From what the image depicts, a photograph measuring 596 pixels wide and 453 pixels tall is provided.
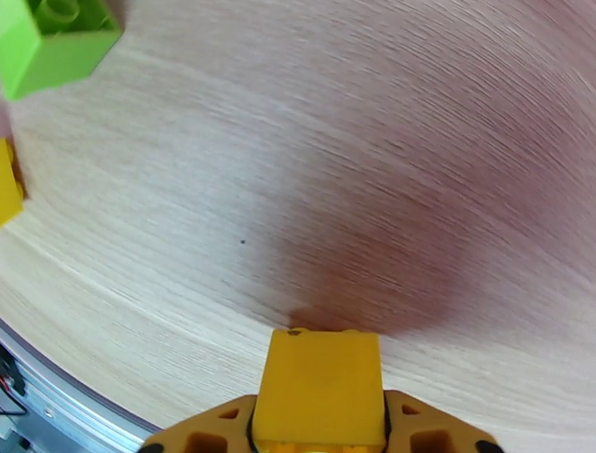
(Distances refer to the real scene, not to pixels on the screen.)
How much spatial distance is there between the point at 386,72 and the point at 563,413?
177mm

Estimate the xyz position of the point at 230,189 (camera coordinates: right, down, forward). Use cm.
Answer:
(-1.8, -1.0, 8.9)

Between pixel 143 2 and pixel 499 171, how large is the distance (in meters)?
0.102

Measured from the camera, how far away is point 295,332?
0.320ft

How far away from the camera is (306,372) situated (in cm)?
8.3

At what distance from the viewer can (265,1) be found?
6.6 cm

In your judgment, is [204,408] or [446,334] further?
[204,408]

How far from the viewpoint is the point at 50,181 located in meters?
0.099

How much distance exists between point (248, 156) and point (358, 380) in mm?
62

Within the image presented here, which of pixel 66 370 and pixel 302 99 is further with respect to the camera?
pixel 66 370

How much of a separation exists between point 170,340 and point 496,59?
13.9 centimetres

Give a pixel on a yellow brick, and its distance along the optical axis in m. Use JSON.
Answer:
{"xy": [321, 384], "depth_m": 0.080}

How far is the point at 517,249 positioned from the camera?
82 mm

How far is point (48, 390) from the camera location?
0.197 metres

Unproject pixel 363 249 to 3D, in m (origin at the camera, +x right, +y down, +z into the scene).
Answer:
(0.017, 0.006, 0.090)

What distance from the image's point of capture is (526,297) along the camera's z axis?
3.47 inches

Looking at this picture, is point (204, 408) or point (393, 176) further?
point (204, 408)

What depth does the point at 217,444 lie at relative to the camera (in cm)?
6.7
